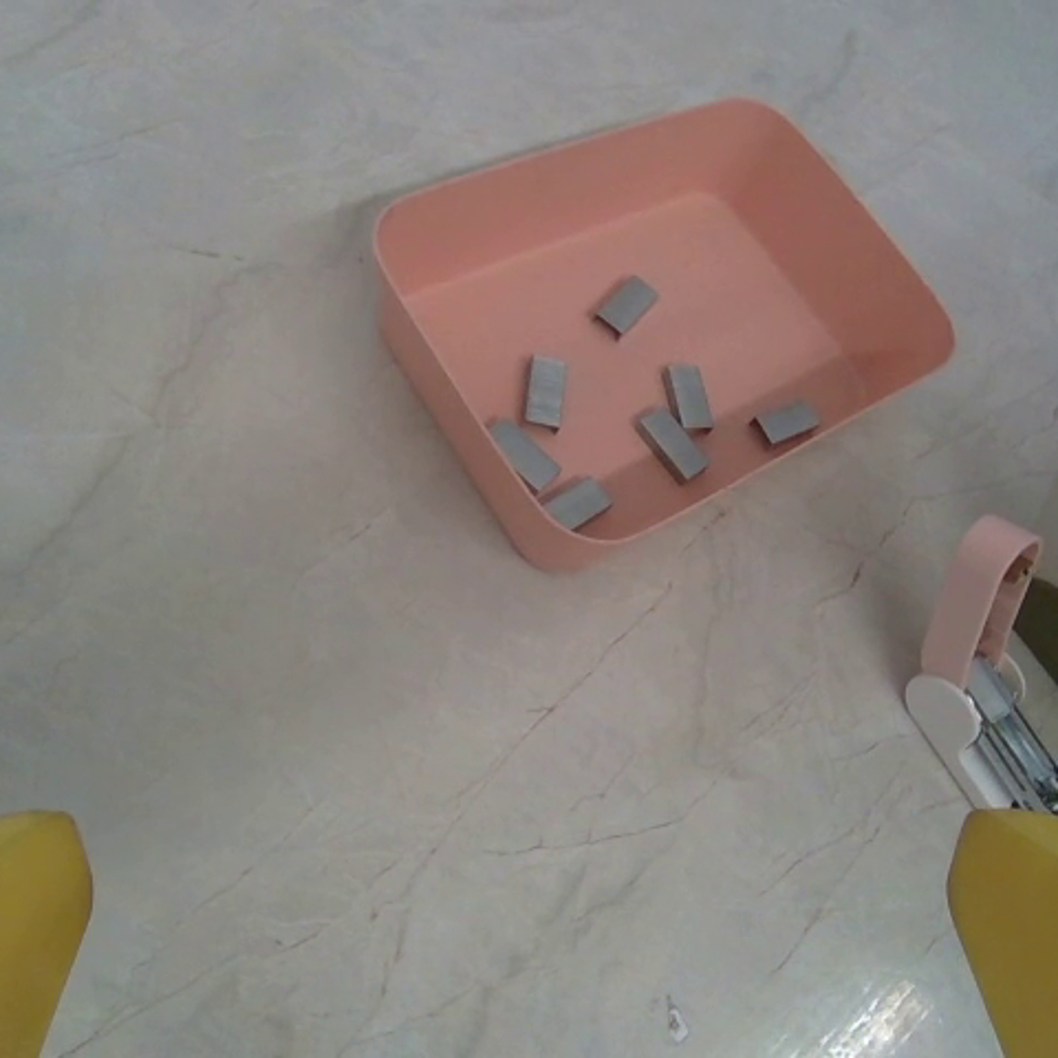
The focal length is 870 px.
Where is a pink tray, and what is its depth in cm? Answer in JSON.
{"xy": [792, 296], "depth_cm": 35.2}
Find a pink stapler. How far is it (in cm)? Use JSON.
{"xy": [968, 693], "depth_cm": 27.3}
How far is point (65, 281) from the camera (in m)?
0.281
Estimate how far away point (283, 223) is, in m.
0.309
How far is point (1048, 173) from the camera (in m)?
0.430
